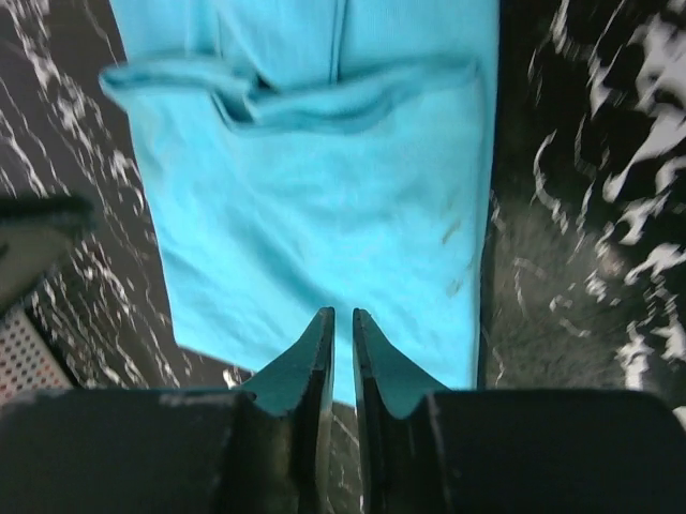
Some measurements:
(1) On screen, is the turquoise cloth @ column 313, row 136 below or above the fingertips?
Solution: Above.
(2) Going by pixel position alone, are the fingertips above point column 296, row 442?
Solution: Yes.
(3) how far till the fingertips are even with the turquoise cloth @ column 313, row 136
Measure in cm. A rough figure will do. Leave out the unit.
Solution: 8
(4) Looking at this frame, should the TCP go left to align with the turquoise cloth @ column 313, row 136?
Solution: Yes.
